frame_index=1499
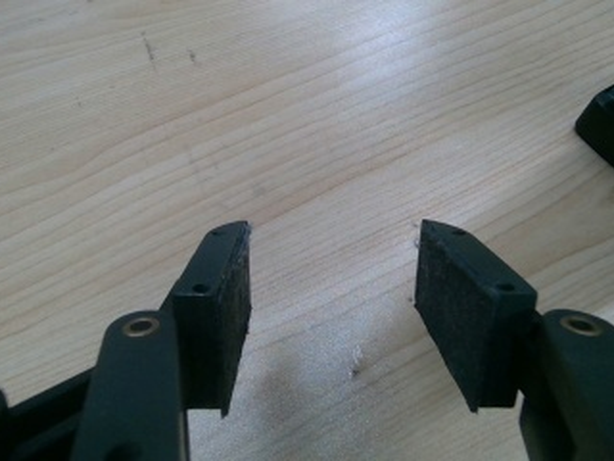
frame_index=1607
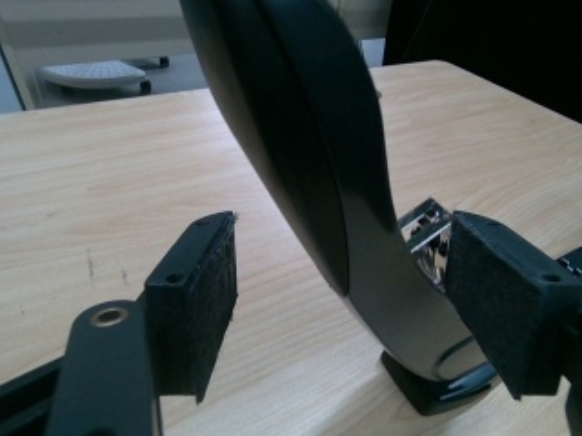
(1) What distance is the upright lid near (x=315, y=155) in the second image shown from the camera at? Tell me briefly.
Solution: 0.09 meters.
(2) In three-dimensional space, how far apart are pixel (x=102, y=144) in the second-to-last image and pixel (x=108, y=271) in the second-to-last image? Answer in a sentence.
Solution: It comes to 0.07 meters.
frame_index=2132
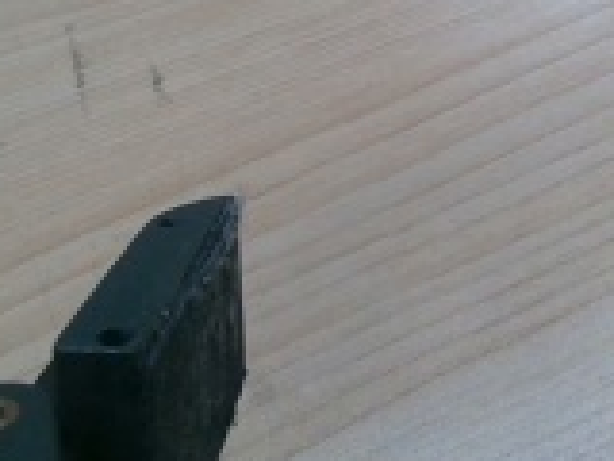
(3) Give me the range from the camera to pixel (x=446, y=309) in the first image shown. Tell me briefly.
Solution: Approximately 0.09 meters.
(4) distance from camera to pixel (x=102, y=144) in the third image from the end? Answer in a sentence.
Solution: That's 0.19 meters.
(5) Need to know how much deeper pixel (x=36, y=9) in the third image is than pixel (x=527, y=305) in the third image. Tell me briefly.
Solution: 0.09 meters, approximately.
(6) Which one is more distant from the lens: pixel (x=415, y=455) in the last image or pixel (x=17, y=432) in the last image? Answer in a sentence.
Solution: I'd go with pixel (x=415, y=455) in the last image.
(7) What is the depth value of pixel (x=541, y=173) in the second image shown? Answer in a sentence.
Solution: Its depth is about 0.44 meters.
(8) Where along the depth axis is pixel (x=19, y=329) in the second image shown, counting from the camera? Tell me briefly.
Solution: Somewhere near 0.24 meters.
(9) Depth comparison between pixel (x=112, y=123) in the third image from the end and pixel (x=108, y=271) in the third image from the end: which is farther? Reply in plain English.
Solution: Looks like pixel (x=112, y=123) in the third image from the end.
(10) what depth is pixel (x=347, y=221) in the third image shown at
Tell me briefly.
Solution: About 0.19 meters.
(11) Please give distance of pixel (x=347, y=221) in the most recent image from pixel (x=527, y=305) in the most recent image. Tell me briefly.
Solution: Straight line: 0.05 meters.
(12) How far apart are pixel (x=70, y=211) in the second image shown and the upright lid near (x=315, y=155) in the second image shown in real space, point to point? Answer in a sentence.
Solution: It comes to 0.30 meters.
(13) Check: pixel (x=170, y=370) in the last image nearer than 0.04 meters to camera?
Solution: nope
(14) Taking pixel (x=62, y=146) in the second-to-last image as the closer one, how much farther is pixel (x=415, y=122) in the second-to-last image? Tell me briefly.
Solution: 0.11 meters behind.
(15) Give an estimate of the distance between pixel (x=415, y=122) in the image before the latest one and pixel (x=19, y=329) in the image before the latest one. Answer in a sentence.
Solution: It's about 0.47 meters.
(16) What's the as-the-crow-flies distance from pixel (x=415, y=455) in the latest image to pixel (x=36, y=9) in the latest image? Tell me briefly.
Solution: Looks like 0.18 meters.
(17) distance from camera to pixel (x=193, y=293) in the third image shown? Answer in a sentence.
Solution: It's 0.09 meters away.
